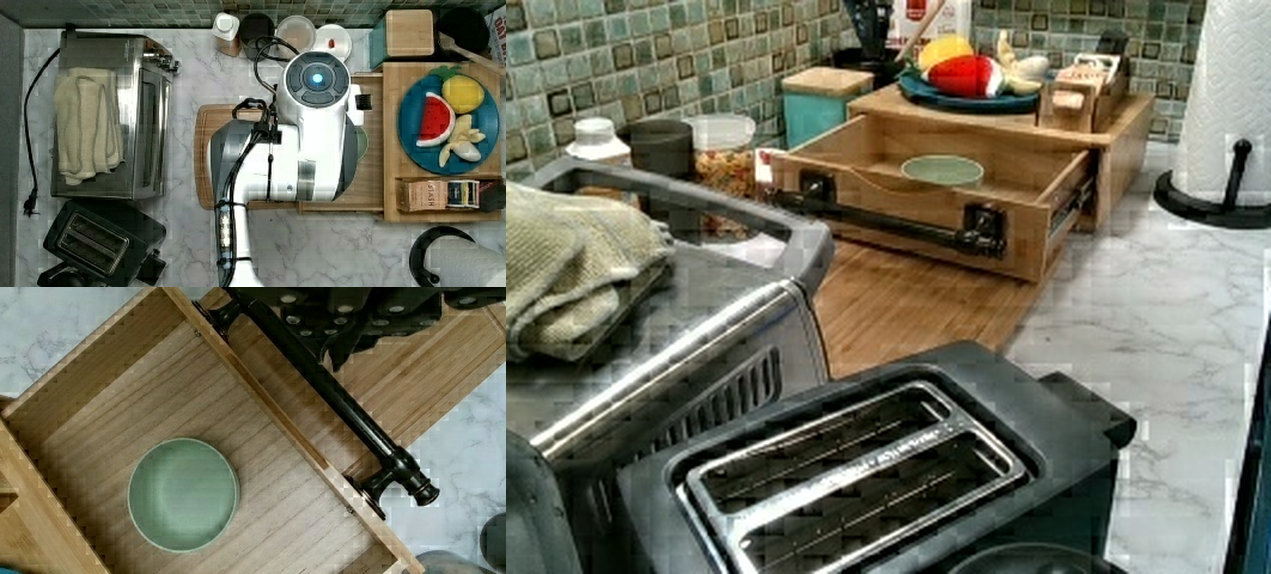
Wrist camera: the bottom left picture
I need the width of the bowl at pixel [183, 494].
12 cm.

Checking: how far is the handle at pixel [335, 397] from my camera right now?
36 cm.

